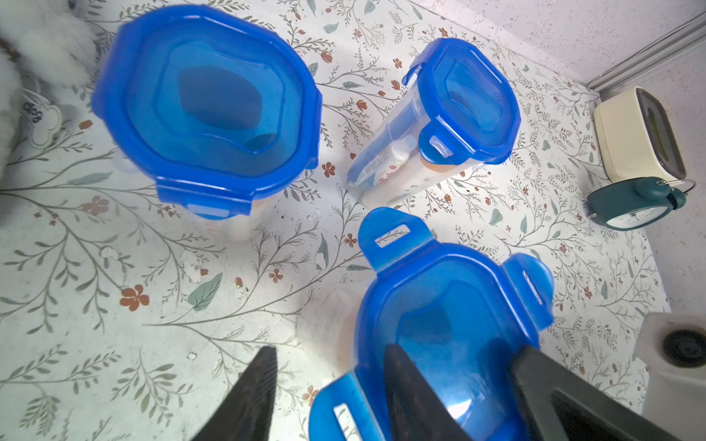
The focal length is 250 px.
**Question:** Please give distance of the spot at (198, 261) from the spot at (508, 76). (Unit: millimetres)
**Answer:** Approx. 585 mm.

**Question:** Please give distance of the spot at (528, 357) from the spot at (606, 345). (Unit: millimetres)
**Answer:** Approx. 446 mm.

**Question:** Please give distance of the spot at (380, 14) from the spot at (259, 52). (Unit: millimetres)
**Answer:** Approx. 345 mm.

**Question:** camera distance: the spot at (259, 52) less than the spot at (624, 381)?
**Answer:** Yes.

